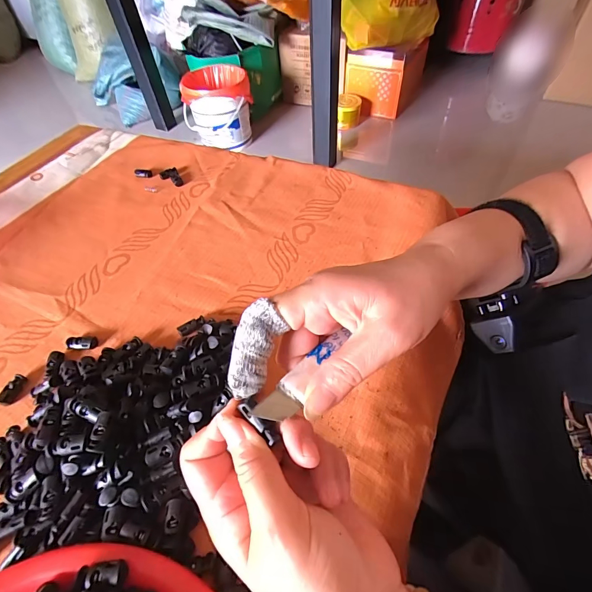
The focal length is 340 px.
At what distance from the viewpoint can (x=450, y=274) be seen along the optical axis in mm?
194

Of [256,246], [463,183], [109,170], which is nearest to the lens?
[256,246]

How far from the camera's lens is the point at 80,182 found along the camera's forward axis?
1.707 feet

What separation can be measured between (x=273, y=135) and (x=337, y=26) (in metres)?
0.555

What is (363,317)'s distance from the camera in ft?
0.587

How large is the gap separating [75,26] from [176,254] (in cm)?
218.8

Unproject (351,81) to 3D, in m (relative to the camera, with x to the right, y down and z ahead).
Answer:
(0.247, -0.959, 1.515)

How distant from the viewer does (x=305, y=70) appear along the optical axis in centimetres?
158.9

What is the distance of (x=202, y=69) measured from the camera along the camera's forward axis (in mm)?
1381

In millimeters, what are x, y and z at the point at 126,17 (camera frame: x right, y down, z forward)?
(-626, -1031, 1254)

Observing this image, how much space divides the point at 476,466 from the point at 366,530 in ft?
0.725

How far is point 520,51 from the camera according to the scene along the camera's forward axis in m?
1.803

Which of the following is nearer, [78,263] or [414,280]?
[414,280]

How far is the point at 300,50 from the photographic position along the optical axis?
1541 mm

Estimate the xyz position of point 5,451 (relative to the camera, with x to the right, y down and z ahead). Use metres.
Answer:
(-0.229, 0.123, 0.268)

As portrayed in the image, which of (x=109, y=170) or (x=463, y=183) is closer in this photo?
(x=109, y=170)

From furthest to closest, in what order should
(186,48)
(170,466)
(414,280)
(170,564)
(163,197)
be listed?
(186,48), (163,197), (170,466), (170,564), (414,280)

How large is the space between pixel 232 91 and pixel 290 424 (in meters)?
1.429

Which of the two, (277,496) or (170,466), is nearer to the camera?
(277,496)

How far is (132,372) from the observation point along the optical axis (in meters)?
0.295

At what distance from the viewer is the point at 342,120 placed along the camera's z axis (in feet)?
5.049

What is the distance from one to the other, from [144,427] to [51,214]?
373 millimetres

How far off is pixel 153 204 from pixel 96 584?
41.2 cm
